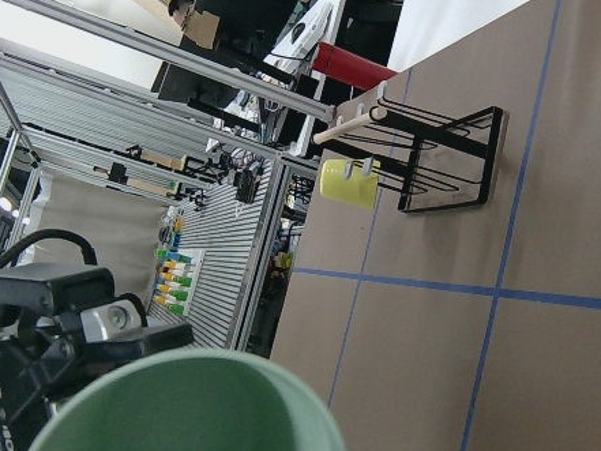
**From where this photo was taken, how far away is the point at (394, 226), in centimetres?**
103.7 cm.

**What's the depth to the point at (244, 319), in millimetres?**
2008 mm.

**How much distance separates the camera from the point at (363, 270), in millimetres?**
1109 mm.

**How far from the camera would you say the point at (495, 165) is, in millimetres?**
802 mm.

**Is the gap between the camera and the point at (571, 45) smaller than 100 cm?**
Yes.

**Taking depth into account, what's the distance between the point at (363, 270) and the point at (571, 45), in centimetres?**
52.9 cm.

